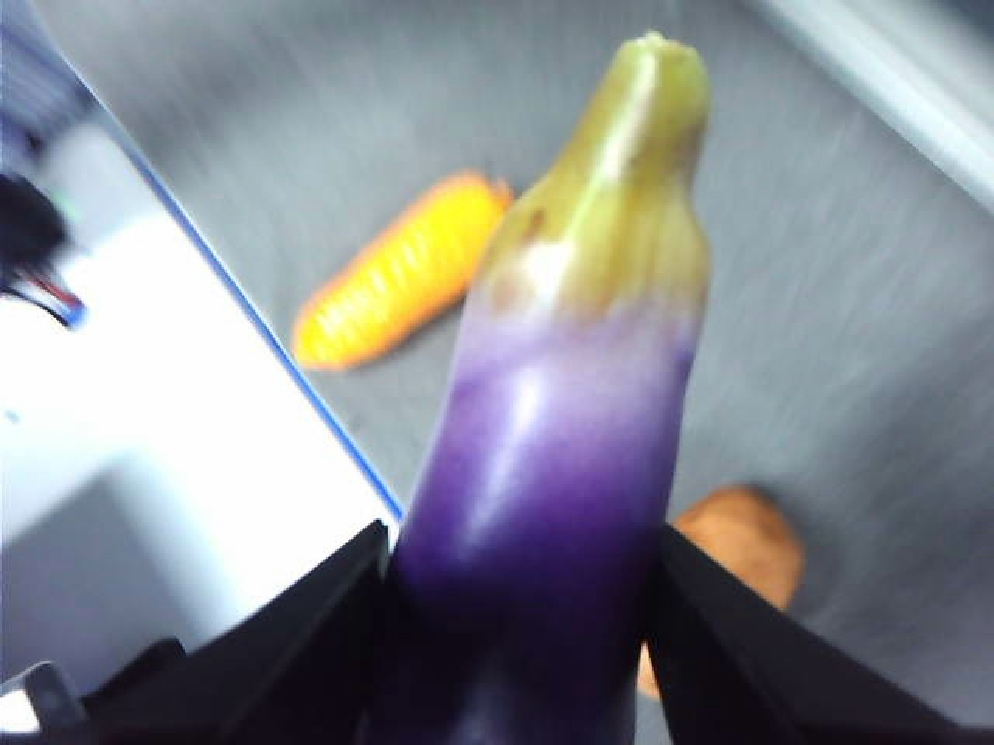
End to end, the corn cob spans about 142 mm.
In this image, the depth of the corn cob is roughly 349 mm.
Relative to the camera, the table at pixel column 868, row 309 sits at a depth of 334 mm.
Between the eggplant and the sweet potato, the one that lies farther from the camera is the sweet potato.
